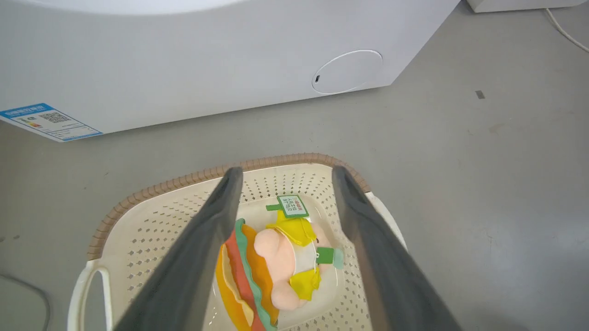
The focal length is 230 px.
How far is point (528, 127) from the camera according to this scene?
17.70 inches

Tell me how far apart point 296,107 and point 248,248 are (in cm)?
27.1

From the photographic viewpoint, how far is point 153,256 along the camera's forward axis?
29.7 cm

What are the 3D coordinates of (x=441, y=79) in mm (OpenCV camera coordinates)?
(322, -175, 474)

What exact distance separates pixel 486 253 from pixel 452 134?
22.5 cm

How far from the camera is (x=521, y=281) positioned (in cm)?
36.1

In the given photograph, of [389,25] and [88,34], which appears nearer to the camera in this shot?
[88,34]

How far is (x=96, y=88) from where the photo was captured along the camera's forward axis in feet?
0.891

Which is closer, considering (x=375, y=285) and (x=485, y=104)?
(x=375, y=285)

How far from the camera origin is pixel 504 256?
1.224 ft

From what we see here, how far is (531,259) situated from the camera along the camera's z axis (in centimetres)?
37.2

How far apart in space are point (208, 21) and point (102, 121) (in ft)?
0.845

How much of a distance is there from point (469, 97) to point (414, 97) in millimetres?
127

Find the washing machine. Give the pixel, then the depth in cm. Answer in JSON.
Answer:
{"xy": [184, 68], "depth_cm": 27.3}

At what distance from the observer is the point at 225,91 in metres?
0.338

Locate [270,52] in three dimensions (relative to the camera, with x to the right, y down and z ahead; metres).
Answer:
(-0.026, -0.135, 0.278)

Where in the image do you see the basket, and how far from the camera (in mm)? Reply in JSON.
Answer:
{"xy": [151, 216], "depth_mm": 273}

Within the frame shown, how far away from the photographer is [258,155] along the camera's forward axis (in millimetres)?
407

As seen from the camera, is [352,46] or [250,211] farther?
[250,211]
